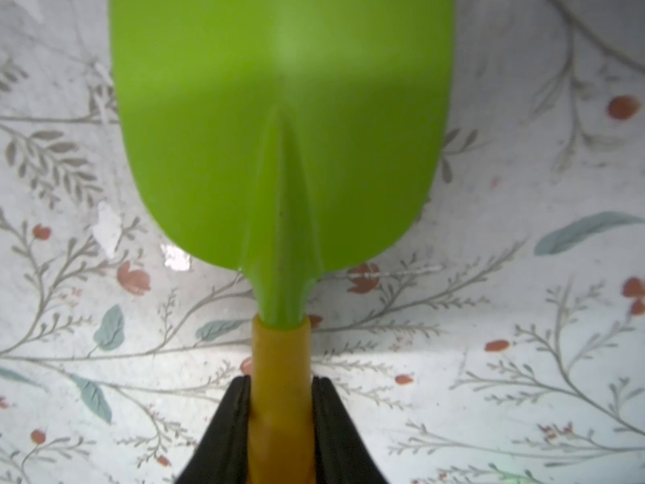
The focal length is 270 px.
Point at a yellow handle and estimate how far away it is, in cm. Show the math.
Location: (281, 436)
Edge pixels: (250, 399), (311, 399)
Apparent span = 311 − 250 = 61 px
Physical span ≈ 1.6 cm
Distance = focal length × physical span / apparent span = 270 × 1.6 / 61 = 7.1 cm
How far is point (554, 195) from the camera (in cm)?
8.3
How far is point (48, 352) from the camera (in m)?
0.113
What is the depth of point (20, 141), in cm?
8.2
